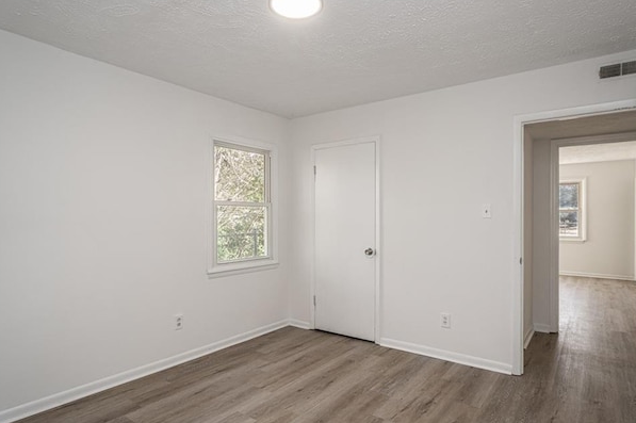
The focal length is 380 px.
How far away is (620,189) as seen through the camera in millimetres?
7808

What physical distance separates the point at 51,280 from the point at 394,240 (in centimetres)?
290

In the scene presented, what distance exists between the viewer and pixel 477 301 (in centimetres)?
335

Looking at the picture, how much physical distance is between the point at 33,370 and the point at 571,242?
9.49m

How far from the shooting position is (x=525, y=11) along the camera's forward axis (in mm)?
2211

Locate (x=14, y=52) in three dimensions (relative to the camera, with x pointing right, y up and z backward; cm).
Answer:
(-197, 103, -250)

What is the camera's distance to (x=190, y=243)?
356 centimetres

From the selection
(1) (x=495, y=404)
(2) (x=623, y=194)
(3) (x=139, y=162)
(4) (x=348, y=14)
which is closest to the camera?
(4) (x=348, y=14)

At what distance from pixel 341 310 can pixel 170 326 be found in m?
1.80

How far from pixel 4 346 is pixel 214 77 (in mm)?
2450

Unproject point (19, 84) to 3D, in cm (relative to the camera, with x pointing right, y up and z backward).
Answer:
(-196, 83, -252)

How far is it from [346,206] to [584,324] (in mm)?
3322

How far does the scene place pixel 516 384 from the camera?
298 cm

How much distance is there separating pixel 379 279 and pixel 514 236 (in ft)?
4.46

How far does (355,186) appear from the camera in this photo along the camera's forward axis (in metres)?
4.15

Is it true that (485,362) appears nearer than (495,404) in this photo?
No

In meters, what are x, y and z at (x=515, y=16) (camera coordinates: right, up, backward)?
(1.17, 1.16, -2.27)

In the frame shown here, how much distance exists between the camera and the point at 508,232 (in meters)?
3.21

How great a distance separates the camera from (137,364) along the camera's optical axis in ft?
10.3

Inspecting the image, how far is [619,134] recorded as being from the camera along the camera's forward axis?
425cm

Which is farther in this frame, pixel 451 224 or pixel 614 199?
pixel 614 199

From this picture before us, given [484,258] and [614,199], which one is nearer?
[484,258]

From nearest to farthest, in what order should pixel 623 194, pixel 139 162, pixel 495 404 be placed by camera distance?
pixel 495 404
pixel 139 162
pixel 623 194
